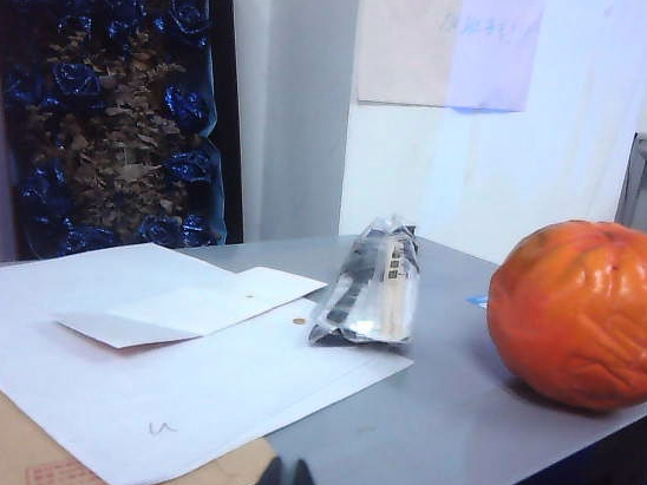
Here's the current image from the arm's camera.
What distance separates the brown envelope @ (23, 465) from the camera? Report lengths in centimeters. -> I'd estimate 15.2 cm.
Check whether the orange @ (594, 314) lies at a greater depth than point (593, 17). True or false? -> False.
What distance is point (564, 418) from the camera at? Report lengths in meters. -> The camera is 0.206 m from point (564, 418).
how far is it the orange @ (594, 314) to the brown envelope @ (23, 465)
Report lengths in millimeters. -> About 186 mm, straight-line.
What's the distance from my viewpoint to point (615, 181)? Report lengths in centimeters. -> It's 90.4 cm away.
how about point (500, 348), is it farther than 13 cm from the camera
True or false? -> True.
